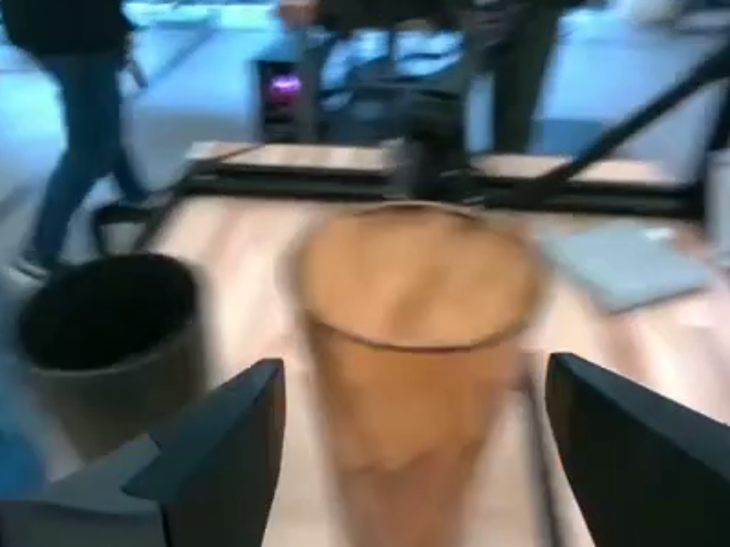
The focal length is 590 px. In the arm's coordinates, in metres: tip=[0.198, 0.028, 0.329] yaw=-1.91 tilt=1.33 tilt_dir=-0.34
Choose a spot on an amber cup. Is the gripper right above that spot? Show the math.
Amber cup: pixel (412, 392)
Where the gripper would land: below the picture
Error right in the picture ≈ 0.009 m
Error up in the picture ≈ 0.082 m
Picture right, in the arm's axes = (cos(yaw), sin(yaw)) = (cos(-1.91), sin(-1.91)) = (-0.333, -0.943)
Picture up, in the arm's axes = (-sin(yaw), cos(yaw)) = (0.943, -0.333)
Move = error right × picture right + error up × picture up = 0.009 × (-0.333, -0.943) + 0.082 × (0.943, -0.333) = (0.074, -0.036) m
Goal = tip + move = (0.198, 0.028) + (0.074, -0.036) = (0.272, -0.008) m
Length of the move = √(0.074² + (-0.036)²) = 0.082 m
Lined up (within 0.02 m)? 0.082 ≥ 0.02, so no
